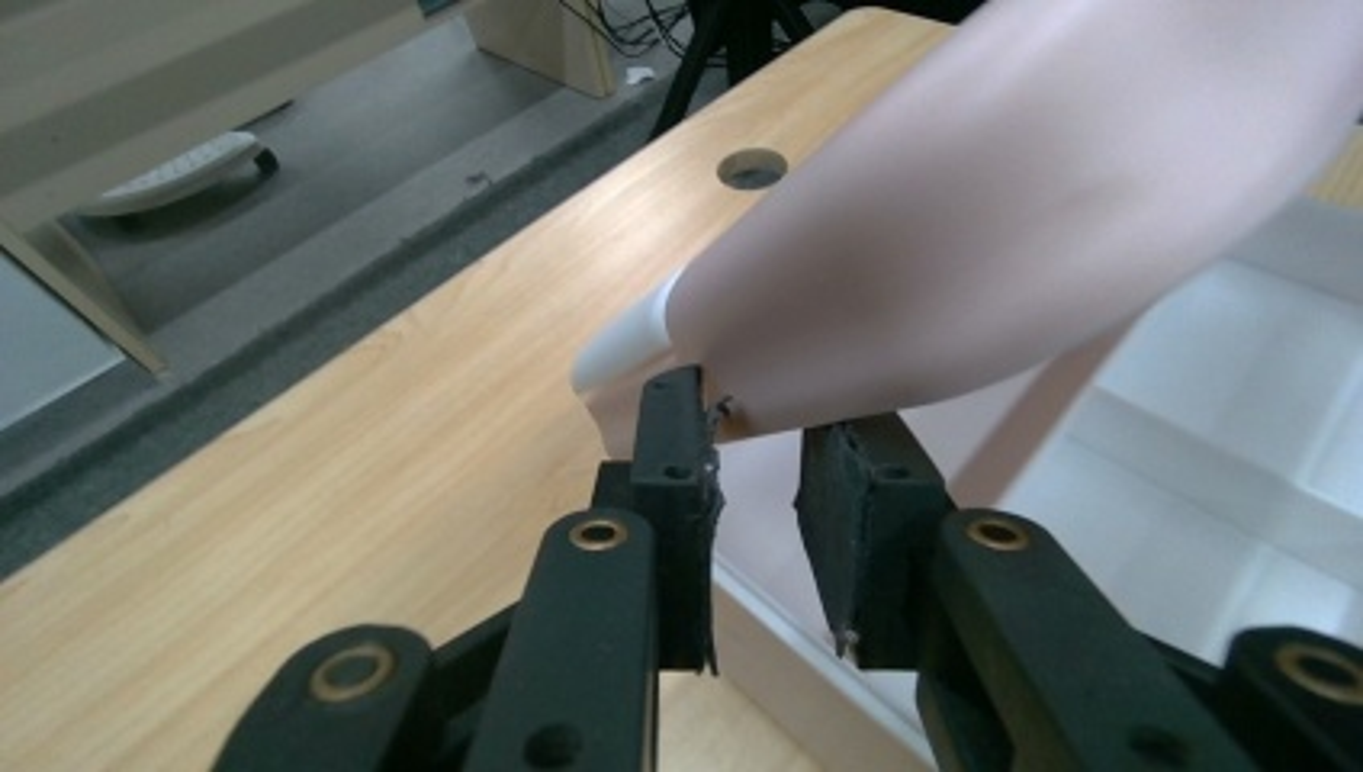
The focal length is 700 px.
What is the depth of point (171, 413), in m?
1.23
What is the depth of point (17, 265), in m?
1.08
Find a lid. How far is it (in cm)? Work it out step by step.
Pixel: (994, 207)
Endpoints: (887, 94), (1073, 345)
Size in pixels = sqrt((1073 - 887)^2 + (345 - 94)^2) = 312 px
Actual size ≈ 3.3 cm
Distance from the camera = focal length * actual size / size in pixels = 700 * 3.3 / 312 = 7.4 cm
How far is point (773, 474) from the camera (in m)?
0.32
